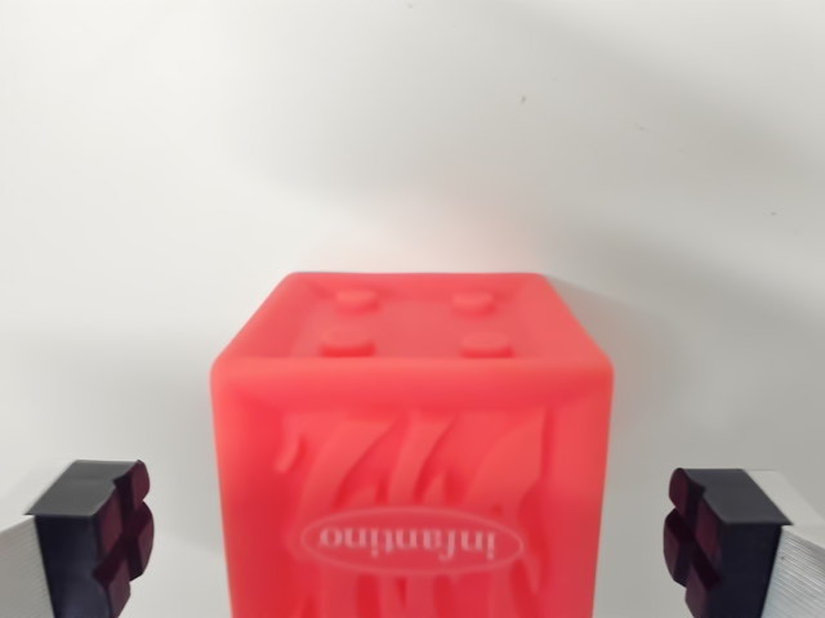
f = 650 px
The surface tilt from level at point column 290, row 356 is 90 degrees.
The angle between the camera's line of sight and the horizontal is 74 degrees.
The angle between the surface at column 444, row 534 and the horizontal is 4 degrees.
